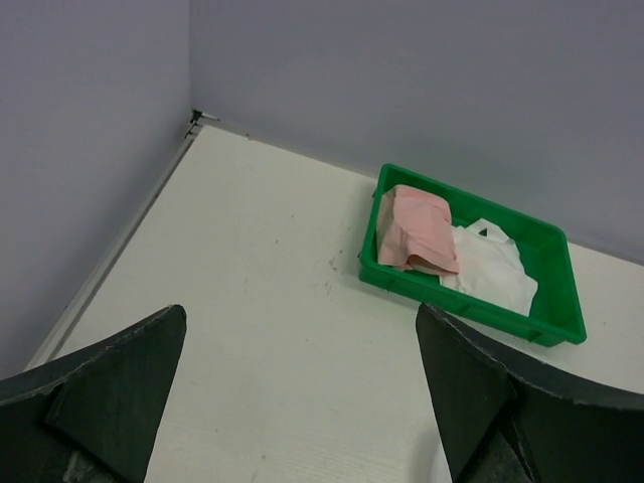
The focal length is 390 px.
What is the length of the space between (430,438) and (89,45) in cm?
61.9

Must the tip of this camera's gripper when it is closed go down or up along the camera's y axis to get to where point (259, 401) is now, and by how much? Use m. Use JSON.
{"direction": "down", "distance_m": 0.169}

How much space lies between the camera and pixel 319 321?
568 mm

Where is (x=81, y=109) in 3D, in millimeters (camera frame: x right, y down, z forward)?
(-282, -155, 442)

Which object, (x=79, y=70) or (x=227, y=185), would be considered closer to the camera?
(x=79, y=70)

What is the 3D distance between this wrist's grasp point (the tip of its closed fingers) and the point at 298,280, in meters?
0.46

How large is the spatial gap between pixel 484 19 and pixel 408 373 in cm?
53.3

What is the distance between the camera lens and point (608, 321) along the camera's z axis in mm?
717

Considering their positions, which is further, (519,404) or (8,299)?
(8,299)

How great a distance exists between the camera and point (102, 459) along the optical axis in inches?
3.51

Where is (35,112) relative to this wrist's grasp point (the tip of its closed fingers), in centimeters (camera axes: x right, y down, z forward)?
(-27.7, -15.3, 22.9)

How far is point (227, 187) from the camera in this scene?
0.68m

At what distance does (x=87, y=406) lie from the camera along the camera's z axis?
0.08 meters

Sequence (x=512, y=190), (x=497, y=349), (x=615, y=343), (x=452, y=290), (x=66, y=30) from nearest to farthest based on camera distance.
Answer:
(x=497, y=349)
(x=66, y=30)
(x=452, y=290)
(x=615, y=343)
(x=512, y=190)

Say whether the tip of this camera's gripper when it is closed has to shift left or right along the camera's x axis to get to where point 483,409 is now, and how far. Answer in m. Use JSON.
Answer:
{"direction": "right", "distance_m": 0.045}

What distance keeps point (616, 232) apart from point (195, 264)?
0.86 m

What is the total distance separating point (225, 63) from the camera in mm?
702

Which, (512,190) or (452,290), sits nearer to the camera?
(452,290)

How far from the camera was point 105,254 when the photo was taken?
22.32 inches

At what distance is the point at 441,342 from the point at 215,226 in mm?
546

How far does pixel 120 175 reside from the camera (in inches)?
22.84

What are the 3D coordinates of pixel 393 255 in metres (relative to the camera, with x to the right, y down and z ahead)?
(0.107, 0.017, 0.643)

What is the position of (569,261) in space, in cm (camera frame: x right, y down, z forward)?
(43.1, 2.9, 69.6)

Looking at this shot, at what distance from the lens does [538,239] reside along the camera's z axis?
2.499 ft

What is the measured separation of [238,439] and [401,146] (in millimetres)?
579

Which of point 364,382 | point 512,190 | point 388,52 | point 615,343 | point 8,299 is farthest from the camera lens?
point 512,190

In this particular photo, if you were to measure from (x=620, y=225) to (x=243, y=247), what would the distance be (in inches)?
30.63
